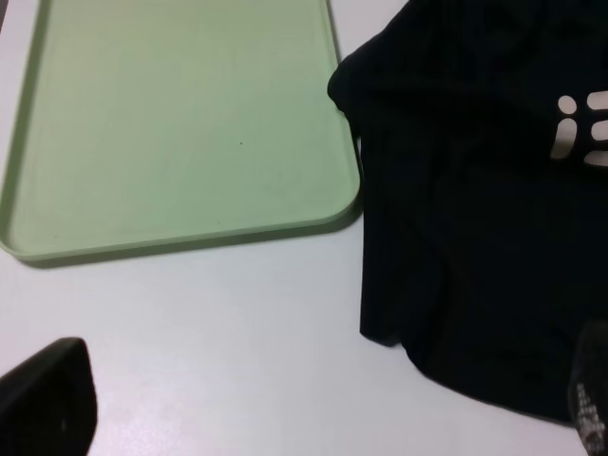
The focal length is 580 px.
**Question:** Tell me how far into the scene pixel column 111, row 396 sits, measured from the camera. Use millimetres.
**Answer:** about 361 millimeters

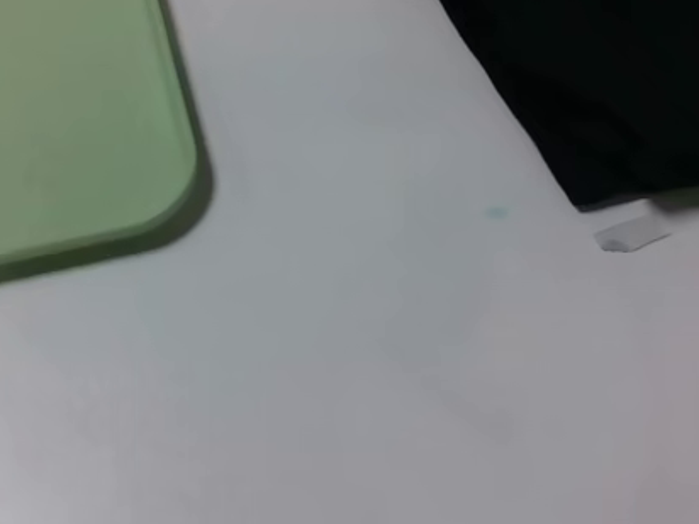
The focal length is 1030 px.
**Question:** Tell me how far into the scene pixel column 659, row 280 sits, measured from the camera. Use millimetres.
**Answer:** about 412 millimeters

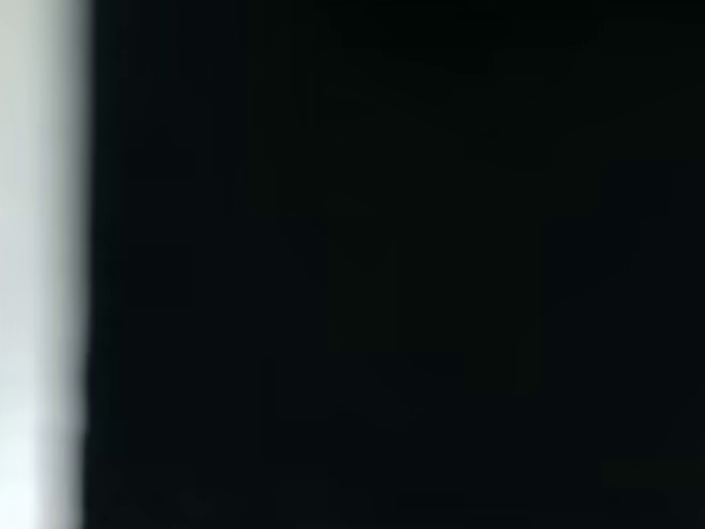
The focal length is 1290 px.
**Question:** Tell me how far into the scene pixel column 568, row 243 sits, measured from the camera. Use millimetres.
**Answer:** about 250 millimeters

